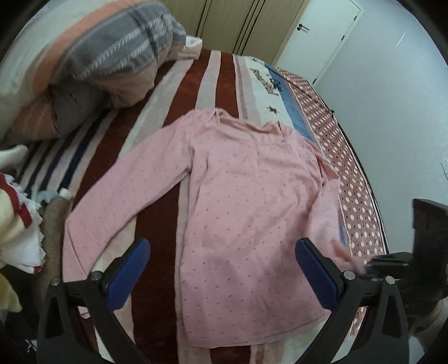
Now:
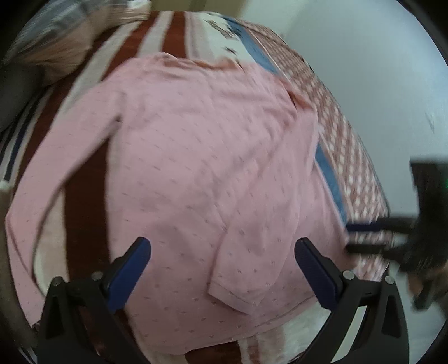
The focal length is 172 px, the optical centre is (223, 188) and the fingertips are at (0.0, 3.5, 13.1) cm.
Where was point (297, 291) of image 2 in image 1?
[299, 316]
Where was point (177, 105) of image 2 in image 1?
[232, 167]
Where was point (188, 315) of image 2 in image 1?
[223, 321]
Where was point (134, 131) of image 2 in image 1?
[201, 185]
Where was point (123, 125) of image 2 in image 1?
[190, 176]
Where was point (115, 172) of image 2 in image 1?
[186, 215]
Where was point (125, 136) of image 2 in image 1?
[194, 188]
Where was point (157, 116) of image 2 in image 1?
[217, 174]
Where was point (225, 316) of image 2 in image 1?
[247, 324]
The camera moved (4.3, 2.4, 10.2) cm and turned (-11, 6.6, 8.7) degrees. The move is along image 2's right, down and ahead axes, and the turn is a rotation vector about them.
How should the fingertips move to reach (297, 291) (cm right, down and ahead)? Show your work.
In image 1: (299, 316)
Lens distortion: too large to triangulate
Depth ≈ 21.0 cm
Right of the camera ≈ 11.3 cm
Down from the camera ≈ 15.7 cm
Offset = (right, down, depth) - fingertips = (11.3, 15.7, 21.0) - (0.0, 3.5, 13.1) = (11.3, 12.2, 7.9) cm
Would closing now pinch that exact spot? no
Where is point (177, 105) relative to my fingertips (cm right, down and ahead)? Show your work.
In image 1: (232, 167)
Lens distortion: too large to triangulate
Depth ≈ 26.3 cm
Right of the camera ≈ -7.9 cm
Down from the camera ≈ -14.2 cm
Offset = (right, down, depth) - fingertips = (-7.9, -14.2, 26.3) - (0.0, 3.5, 13.1) = (-7.9, -17.7, 13.2) cm
Would closing now pinch that exact spot? no
